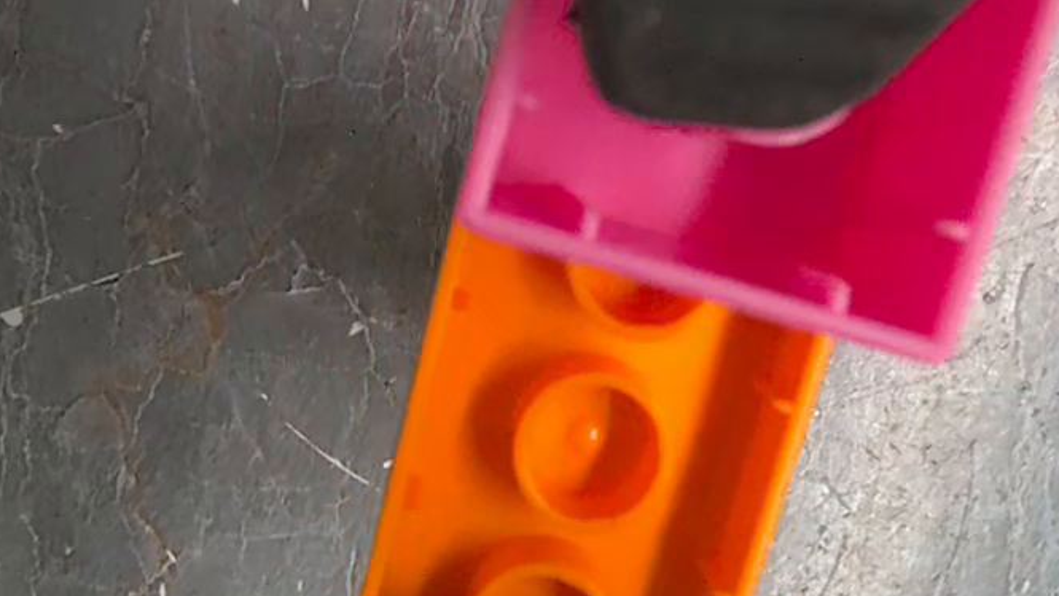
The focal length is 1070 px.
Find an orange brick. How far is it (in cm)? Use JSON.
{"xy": [602, 403], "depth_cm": 9.0}
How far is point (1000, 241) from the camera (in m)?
0.22
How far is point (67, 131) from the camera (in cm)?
20.7
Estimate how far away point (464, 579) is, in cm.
9.3
